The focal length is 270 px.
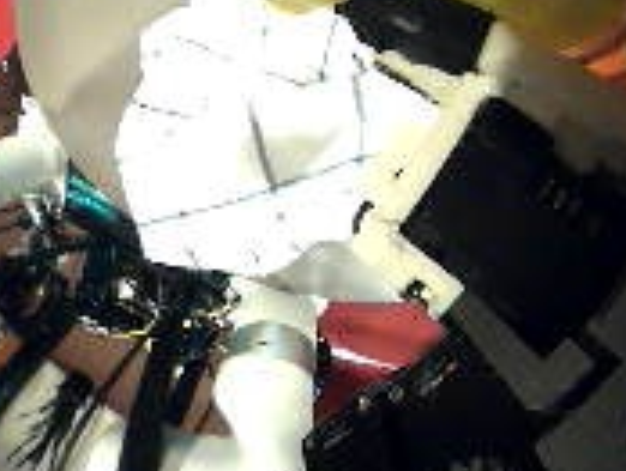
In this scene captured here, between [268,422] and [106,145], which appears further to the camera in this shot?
[106,145]

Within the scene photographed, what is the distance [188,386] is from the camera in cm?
50.5

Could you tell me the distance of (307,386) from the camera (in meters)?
0.23

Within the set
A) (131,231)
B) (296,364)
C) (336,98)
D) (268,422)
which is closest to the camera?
(336,98)

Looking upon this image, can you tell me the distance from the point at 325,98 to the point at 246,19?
9.3 centimetres

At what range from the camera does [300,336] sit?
27.4 cm

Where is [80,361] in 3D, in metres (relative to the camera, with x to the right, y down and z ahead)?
(-2.195, 1.234, 1.940)

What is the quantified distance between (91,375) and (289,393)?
3.04 meters

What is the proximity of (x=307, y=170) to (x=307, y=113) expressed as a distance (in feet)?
0.10

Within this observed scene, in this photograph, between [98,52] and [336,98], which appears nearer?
[336,98]

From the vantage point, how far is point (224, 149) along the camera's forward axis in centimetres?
14.3

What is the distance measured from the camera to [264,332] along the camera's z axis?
0.26 m

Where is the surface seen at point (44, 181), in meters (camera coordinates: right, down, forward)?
(-0.420, -0.085, 0.309)

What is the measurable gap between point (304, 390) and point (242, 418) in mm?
62

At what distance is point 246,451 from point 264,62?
0.26 metres

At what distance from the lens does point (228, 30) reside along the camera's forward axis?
0.511ft

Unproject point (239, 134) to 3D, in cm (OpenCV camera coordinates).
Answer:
(-3.9, -5.5, 14.0)

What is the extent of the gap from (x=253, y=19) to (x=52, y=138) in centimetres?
35.8

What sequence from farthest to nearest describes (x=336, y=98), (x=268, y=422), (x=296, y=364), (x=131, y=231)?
1. (x=131, y=231)
2. (x=296, y=364)
3. (x=268, y=422)
4. (x=336, y=98)

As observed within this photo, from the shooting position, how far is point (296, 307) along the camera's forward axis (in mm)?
305

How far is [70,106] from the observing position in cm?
22.2

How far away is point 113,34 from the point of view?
0.627ft
